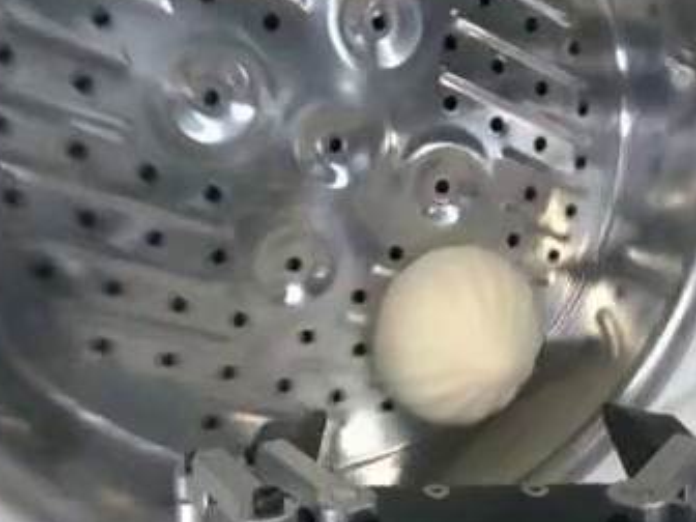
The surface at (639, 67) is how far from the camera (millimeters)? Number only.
290

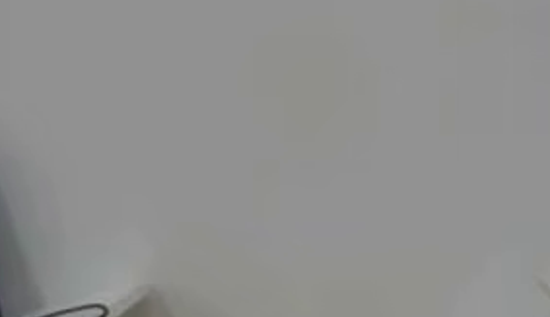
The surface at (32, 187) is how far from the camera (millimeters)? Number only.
833

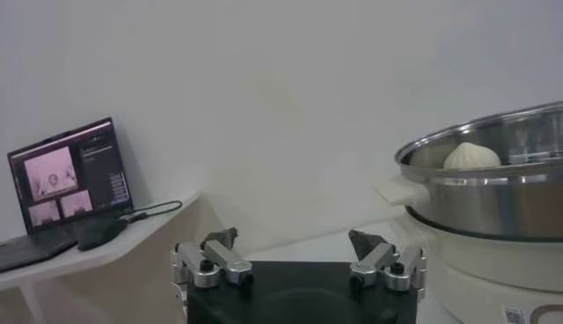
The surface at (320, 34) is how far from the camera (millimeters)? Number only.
696

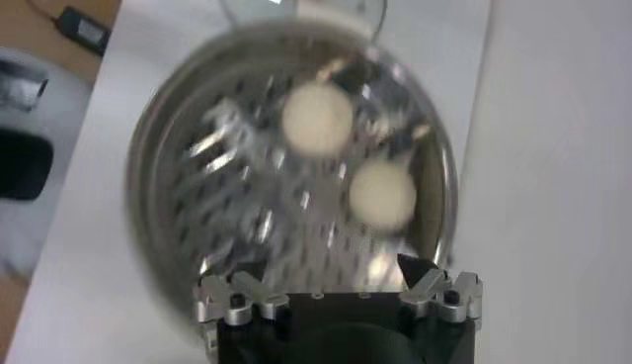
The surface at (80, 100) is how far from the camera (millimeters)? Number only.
860

